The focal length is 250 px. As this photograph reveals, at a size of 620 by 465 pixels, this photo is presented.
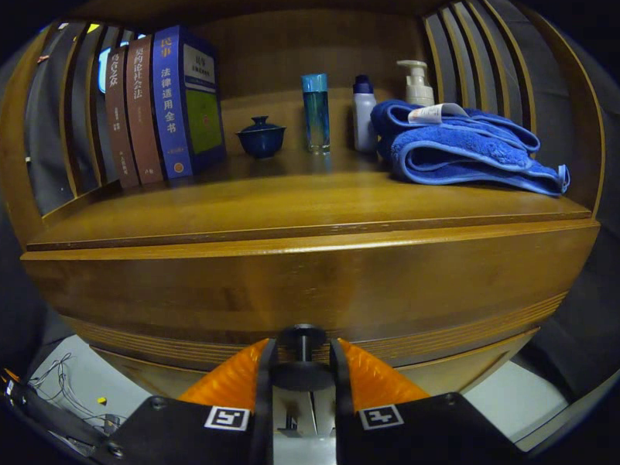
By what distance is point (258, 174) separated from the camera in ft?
0.784

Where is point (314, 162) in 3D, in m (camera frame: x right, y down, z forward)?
(0.005, -0.090, 0.276)

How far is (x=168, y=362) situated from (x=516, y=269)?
0.829 feet

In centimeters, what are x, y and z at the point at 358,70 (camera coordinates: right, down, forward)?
(8.8, -33.0, 35.5)

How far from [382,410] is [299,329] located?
74mm

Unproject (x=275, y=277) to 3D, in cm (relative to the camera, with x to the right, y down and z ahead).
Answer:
(-1.5, 2.3, 11.3)

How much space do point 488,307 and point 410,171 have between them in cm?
12.4

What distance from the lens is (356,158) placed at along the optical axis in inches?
11.28

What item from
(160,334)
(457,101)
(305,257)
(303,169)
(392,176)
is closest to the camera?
(305,257)

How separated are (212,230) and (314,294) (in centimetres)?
6.2

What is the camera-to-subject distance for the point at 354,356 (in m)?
0.111

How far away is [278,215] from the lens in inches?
5.23

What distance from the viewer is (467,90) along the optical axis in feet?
0.890

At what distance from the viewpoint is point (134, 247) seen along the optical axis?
118 mm

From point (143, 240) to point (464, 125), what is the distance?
24.3 centimetres

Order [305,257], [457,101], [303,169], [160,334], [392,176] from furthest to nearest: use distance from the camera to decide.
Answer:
[457,101] → [303,169] → [392,176] → [160,334] → [305,257]

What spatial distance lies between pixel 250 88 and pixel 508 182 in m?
0.419

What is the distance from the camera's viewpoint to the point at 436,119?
159 millimetres

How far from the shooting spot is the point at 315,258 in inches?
4.28

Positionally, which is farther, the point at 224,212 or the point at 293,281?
the point at 224,212

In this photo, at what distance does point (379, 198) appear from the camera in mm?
147

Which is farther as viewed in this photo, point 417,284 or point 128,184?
point 128,184

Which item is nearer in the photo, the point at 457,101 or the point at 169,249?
the point at 169,249
